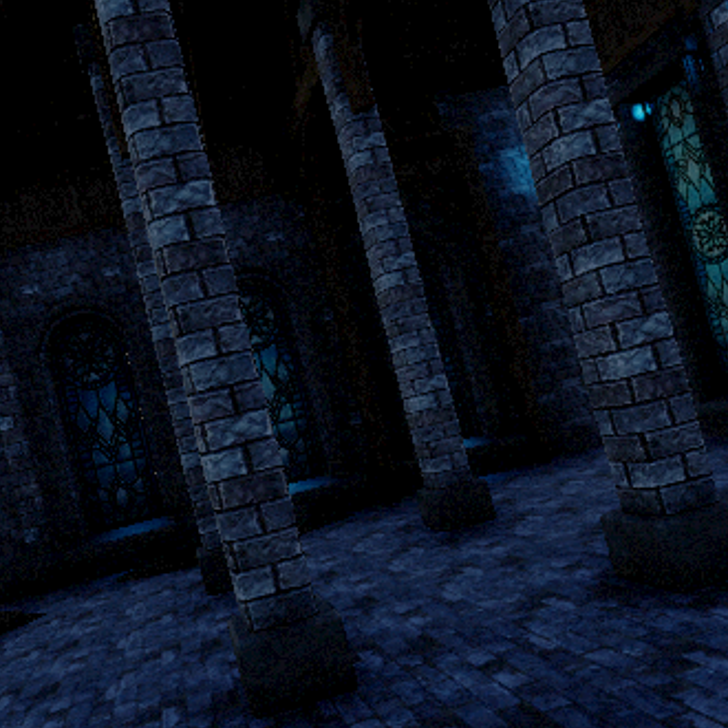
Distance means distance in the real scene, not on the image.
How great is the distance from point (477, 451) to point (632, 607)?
7.82 meters

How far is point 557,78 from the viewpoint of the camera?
5.65 metres

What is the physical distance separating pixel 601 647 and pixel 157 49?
16.0 ft

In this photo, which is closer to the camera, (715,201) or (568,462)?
(715,201)

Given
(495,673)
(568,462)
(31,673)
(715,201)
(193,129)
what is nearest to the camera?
(495,673)

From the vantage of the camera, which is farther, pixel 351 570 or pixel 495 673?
pixel 351 570

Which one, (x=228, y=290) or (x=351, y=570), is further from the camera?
(x=351, y=570)

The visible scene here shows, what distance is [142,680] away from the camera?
5.55 metres

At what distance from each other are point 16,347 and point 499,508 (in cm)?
819

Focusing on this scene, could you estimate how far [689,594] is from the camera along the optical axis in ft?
17.3

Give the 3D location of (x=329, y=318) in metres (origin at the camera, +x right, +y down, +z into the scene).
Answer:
(-0.71, -0.80, 12.91)

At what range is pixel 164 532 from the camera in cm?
1130

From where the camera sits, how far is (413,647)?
205 inches

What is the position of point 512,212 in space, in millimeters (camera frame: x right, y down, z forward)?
(2646, -2811, 14249)

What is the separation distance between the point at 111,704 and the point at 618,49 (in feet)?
37.6

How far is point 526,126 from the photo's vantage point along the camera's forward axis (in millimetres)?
5937

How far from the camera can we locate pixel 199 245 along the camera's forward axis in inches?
186

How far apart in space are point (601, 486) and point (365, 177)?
5.13 m

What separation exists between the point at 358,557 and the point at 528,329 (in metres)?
6.83

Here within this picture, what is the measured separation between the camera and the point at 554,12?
5.71m

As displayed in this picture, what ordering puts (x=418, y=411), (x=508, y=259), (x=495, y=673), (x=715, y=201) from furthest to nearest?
(x=508, y=259) → (x=715, y=201) → (x=418, y=411) → (x=495, y=673)

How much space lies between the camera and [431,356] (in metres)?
9.41

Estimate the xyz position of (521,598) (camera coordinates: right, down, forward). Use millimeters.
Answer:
(1206, 1890, 5868)
